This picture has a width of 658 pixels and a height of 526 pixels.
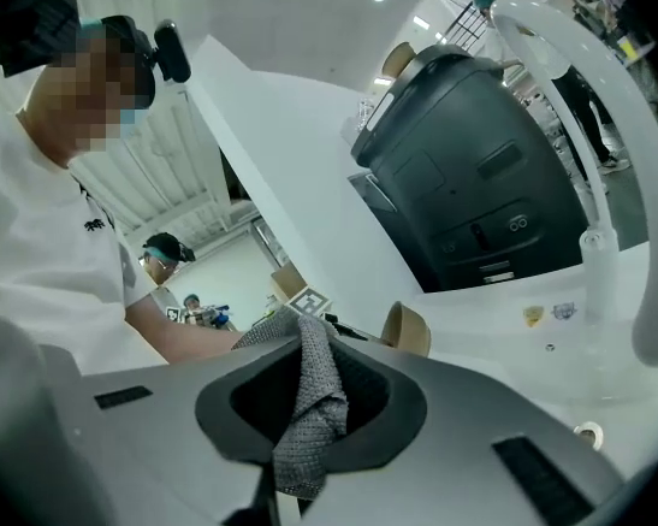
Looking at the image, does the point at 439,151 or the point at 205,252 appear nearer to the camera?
the point at 439,151

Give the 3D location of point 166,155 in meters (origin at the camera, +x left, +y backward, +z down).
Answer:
(1.766, -1.355, -1.151)

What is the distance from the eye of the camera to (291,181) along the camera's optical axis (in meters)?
0.46

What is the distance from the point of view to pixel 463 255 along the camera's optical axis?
52.4 cm

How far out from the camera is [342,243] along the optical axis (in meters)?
0.48

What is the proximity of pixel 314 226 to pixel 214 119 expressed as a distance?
23.19 inches

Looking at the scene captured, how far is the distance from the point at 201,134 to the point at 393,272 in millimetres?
2018

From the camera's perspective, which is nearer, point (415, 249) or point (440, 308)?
point (440, 308)

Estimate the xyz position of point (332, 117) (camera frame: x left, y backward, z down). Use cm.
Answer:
(-7.4, -199.0, -191.6)

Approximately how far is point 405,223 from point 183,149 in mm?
2349

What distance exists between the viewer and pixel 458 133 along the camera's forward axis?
1.131 ft

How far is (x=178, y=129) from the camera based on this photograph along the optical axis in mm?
1192

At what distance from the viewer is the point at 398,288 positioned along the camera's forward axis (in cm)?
51.9

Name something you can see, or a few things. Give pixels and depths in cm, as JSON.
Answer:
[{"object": "grey woven cloth", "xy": [308, 408], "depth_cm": 7.4}]

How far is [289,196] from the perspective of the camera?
452 millimetres

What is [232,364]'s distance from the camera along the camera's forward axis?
0.224ft

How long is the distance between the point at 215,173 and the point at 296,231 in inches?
88.09

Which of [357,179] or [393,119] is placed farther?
[357,179]
